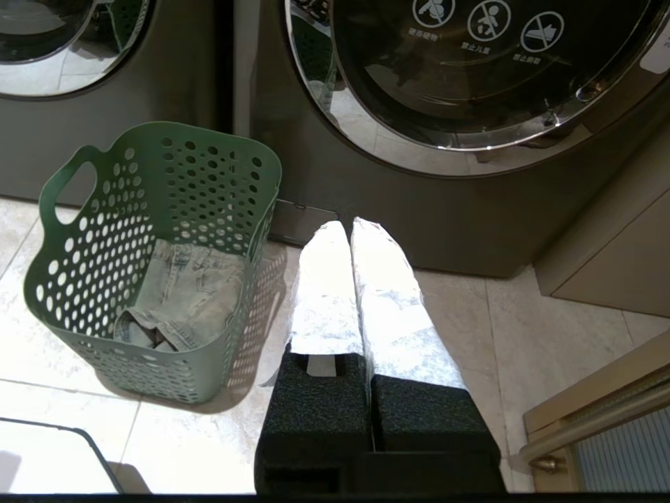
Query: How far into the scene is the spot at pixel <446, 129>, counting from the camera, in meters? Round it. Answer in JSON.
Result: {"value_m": 0.70}
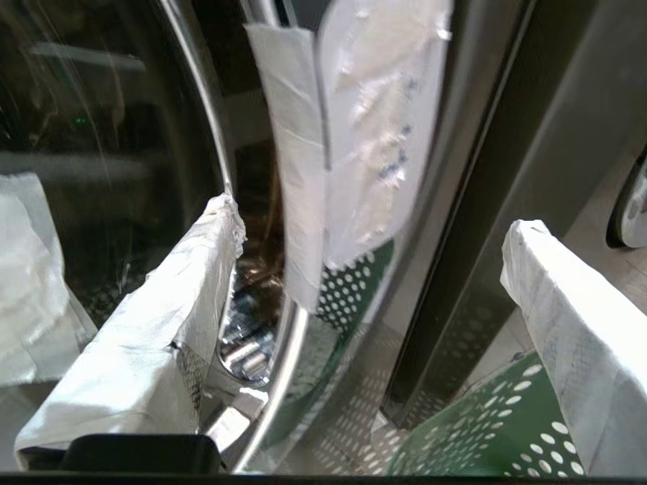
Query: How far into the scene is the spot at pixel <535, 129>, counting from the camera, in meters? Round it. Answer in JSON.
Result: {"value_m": 0.21}
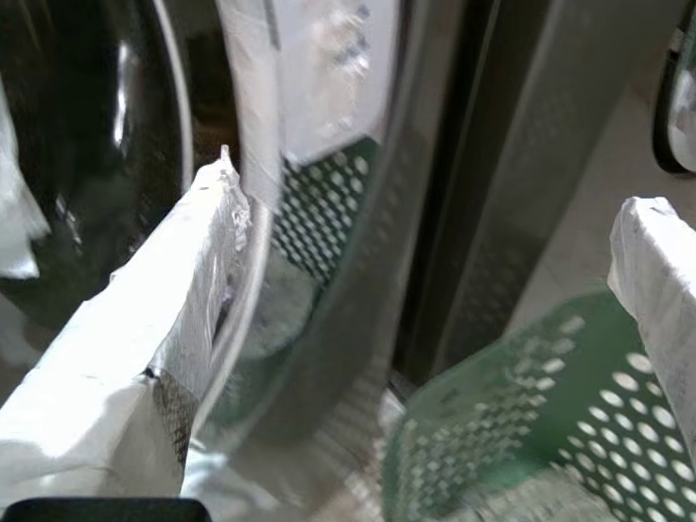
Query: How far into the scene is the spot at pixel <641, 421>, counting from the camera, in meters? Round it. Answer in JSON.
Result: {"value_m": 0.45}
